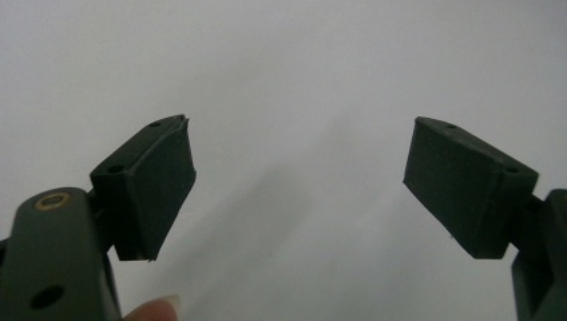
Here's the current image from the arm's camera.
Input: Which one is less deep in the scene, point column 367, row 277 or point column 488, row 252?
Output: Point column 488, row 252.
Input: How long would a straight line from point column 277, row 261 to point column 384, row 142 be? A rough figure will do.
Output: 3 in.
Input: Pick the farther one: point column 522, row 87 or point column 3, row 205.
Output: Point column 522, row 87.
Input: I'm trying to tell which is farther from the camera, point column 384, row 142 or point column 277, row 261.
Output: Point column 384, row 142.
Input: What's the depth of point column 274, row 64 in this frame? A rough figure will do.
Output: 7 in.
Input: Measure how far point column 367, row 277 and point column 3, row 205 are from each other. A rough figure will do.
Output: 7 in.
